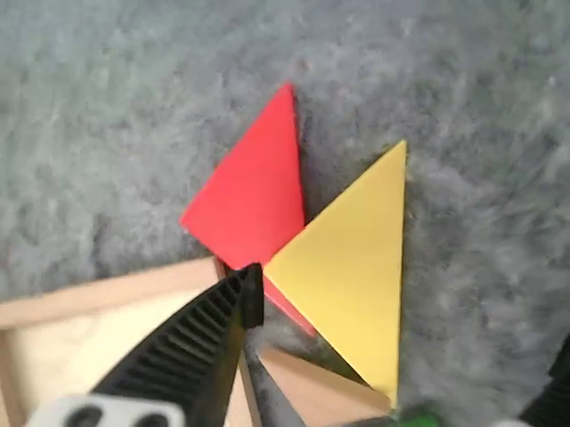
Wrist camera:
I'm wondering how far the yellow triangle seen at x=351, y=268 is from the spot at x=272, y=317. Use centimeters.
My estimate is 4.1 cm.
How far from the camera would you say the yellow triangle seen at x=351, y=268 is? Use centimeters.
Roughly 14.2 cm.
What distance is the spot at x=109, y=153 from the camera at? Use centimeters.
18.0 cm, roughly.
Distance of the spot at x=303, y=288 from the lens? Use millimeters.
Roughly 142 mm from the viewpoint.
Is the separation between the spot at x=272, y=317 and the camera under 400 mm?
yes
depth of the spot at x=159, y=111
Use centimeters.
It's about 17.3 cm away.
